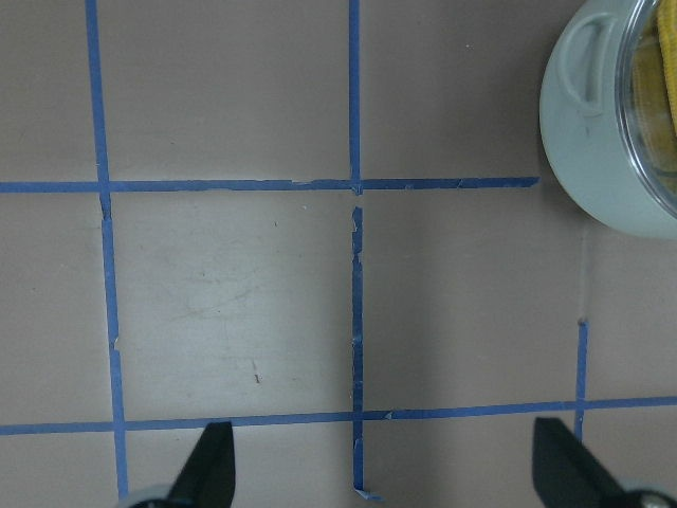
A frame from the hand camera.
(1) Can you tell me the distance from the gripper's fingers to the lid?
Solution: 43.8 cm
